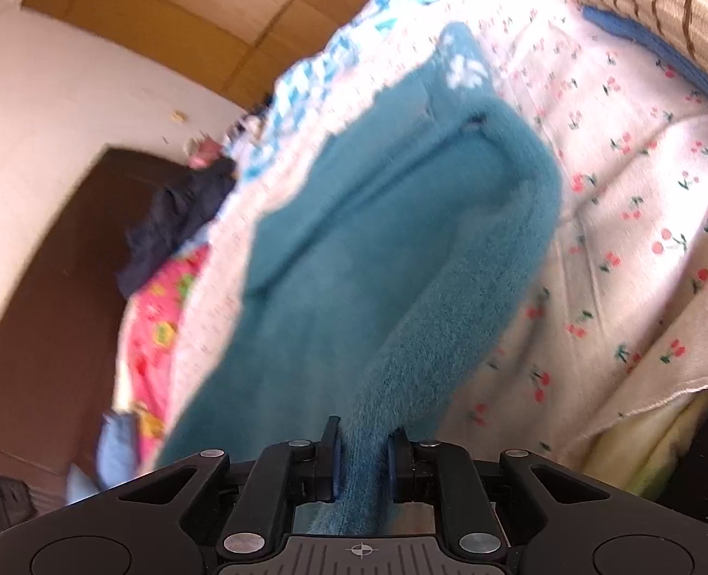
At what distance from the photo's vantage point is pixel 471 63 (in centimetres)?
30.1

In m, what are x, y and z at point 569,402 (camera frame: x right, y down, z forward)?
(0.093, 0.048, 0.151)

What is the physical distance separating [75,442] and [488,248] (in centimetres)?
118.9

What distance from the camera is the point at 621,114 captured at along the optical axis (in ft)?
0.594

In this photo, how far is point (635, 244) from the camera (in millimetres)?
152

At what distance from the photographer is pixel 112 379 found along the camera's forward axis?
1024 millimetres

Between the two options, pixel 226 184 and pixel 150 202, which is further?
pixel 150 202

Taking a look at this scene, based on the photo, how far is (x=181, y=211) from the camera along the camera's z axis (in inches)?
42.33

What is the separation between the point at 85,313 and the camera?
1.074 m

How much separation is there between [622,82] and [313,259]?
31.8cm

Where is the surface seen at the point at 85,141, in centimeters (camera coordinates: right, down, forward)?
(-123.0, -70.5, 146.7)

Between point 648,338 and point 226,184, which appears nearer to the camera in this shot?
point 648,338

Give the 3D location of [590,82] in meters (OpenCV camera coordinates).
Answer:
(0.150, -0.138, 0.204)

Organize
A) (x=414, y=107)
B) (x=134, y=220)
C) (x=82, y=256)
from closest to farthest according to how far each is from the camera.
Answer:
(x=414, y=107), (x=82, y=256), (x=134, y=220)

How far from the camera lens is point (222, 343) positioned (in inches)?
22.58

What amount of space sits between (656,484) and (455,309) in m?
0.102

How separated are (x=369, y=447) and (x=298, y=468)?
28 millimetres

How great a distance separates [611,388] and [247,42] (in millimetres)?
2504

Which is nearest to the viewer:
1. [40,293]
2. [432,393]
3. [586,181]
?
[432,393]

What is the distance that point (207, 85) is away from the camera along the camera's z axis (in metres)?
2.214

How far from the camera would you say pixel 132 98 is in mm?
1787

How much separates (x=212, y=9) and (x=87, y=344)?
194.1cm

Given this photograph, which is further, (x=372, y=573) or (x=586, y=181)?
(x=586, y=181)
